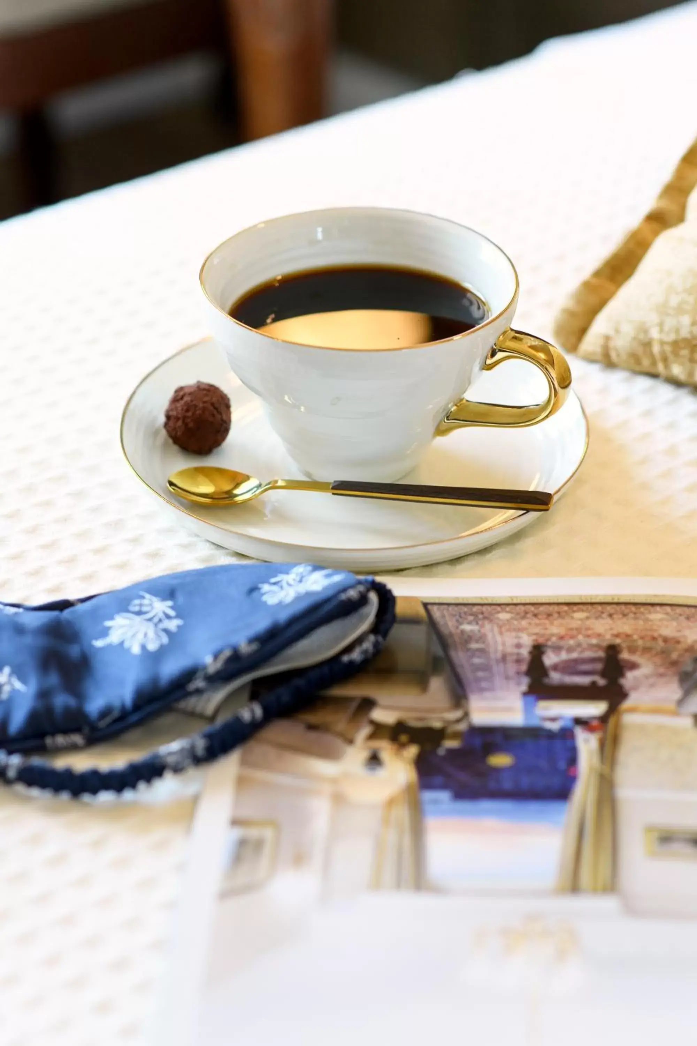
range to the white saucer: 22 in
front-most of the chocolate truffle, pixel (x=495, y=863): pixel (x=495, y=863)
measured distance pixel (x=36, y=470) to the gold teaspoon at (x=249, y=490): 3 in
